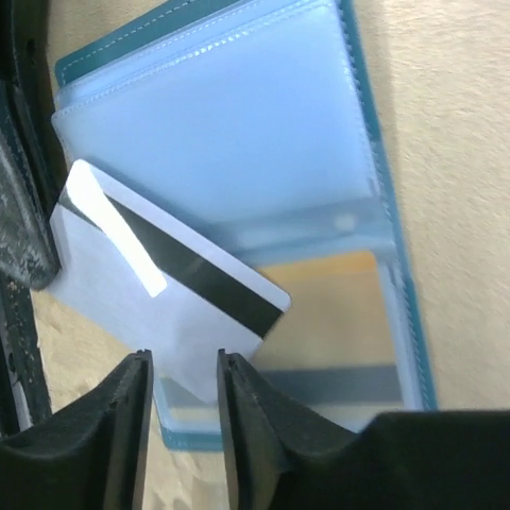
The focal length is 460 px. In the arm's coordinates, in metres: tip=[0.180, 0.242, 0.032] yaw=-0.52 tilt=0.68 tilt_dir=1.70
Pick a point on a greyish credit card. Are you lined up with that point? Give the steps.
Greyish credit card: at (184, 303)
Where the gripper would land if lowered straight down: (211, 348)
Error right in the picture ≈ -0.010 m
Error up in the picture ≈ 0.015 m
Picture right, in the arm's axes = (cos(yaw), sin(yaw)) = (cos(-0.52), sin(-0.52)) = (0.868, -0.497)
Picture up, in the arm's axes = (-sin(yaw), cos(yaw)) = (0.497, 0.868)
Move = error right × picture right + error up × picture up = -0.010 × (0.868, -0.497) + 0.015 × (0.497, 0.868) = (-0.001, 0.018) m
Goal = tip + move = (0.180, 0.242) + (-0.001, 0.018) = (0.179, 0.260) m
Length of the move = √((-0.001)² + 0.018²) = 0.018 m
Lined up (within 0.02 m)? 0.018 < 0.02, so yes
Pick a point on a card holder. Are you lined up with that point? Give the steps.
Card holder: at (221, 116)
Where the gripper would land if lowered straight down: (211, 348)
Error right in the picture ≈ 0.005 m
Error up in the picture ≈ 0.079 m
Picture right, in the arm's axes = (cos(yaw), sin(yaw)) = (cos(-0.52), sin(-0.52)) = (0.868, -0.497)
Picture up, in the arm's axes = (-sin(yaw), cos(yaw)) = (0.497, 0.868)
Move = error right × picture right + error up × picture up = 0.005 × (0.868, -0.497) + 0.079 × (0.497, 0.868) = (0.044, 0.066) m
Goal = tip + move = (0.180, 0.242) + (0.044, 0.066) = (0.224, 0.308) m
Length of the move = √(0.044² + 0.066²) = 0.079 m
Lined up (within 0.02 m)? 0.079 ≥ 0.02, so no
